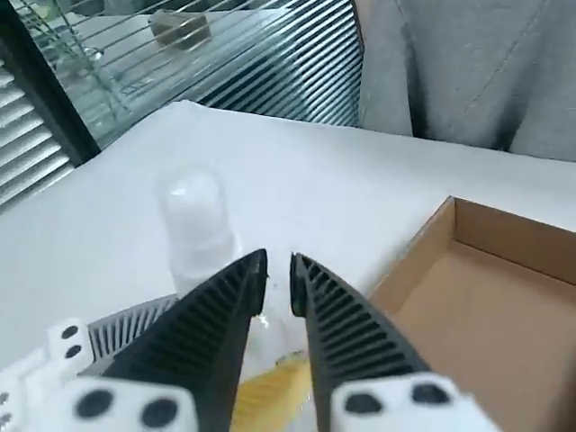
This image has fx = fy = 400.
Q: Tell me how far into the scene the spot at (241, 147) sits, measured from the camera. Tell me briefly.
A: Estimated at 651 mm.
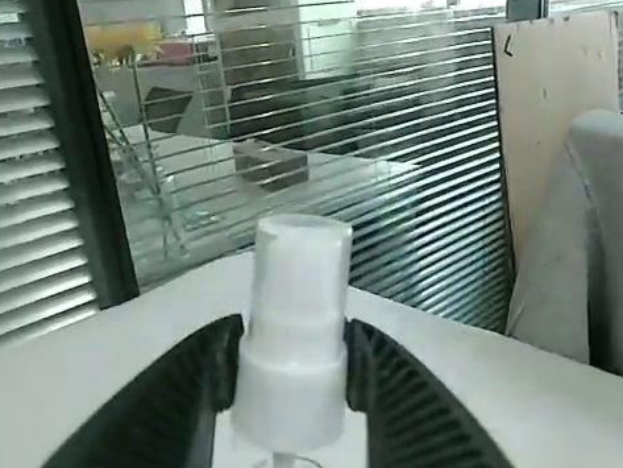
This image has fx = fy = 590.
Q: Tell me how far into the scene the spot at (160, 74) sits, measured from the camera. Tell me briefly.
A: Estimated at 762 mm.
